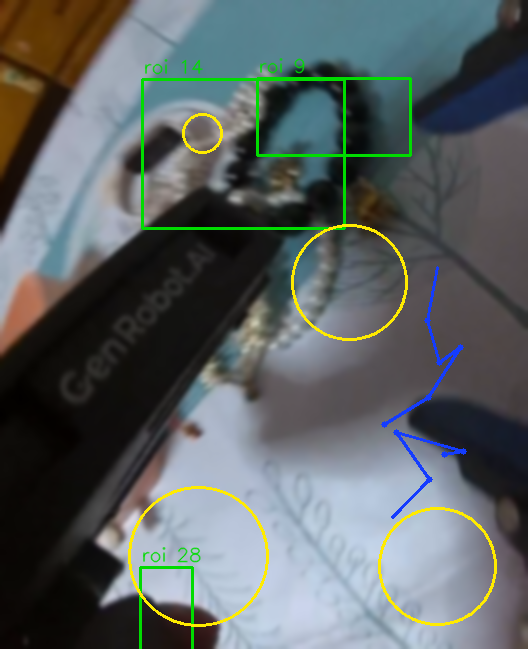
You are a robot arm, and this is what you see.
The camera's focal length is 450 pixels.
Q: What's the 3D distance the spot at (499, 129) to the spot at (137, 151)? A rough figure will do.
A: 211 mm.
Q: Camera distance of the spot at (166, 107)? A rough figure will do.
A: 287 mm.
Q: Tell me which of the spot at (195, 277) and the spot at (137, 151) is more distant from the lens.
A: The spot at (137, 151).
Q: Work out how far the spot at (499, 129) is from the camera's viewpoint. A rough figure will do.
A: 148 mm.
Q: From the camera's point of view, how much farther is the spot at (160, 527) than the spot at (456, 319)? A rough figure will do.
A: 91 mm.
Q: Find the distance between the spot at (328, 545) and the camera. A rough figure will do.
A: 180 mm.
